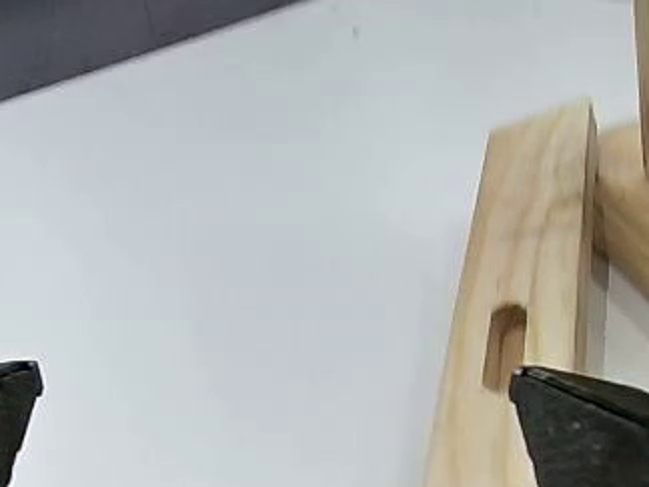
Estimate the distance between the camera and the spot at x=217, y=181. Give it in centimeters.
34.1 cm
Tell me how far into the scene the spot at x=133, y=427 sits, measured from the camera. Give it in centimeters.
21.7 cm
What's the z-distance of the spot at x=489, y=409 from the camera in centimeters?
16.6 cm
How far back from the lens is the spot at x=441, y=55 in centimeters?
40.0 cm
